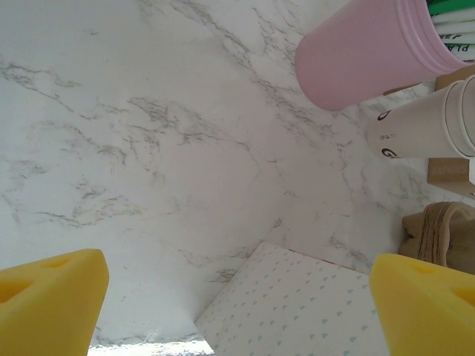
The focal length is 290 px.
1. In this image, how far are the gripper's fingertips from the pink cup at 376,47, in mm? Leave out the unit.
257
